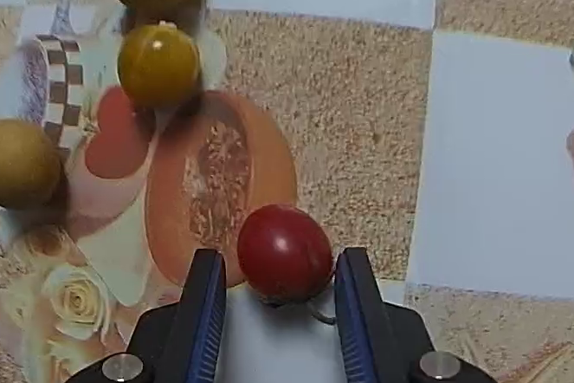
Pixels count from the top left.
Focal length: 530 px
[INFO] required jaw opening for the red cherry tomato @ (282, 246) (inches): 0.8
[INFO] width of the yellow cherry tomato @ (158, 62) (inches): 0.8
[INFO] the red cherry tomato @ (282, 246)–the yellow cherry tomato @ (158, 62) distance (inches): 2.1
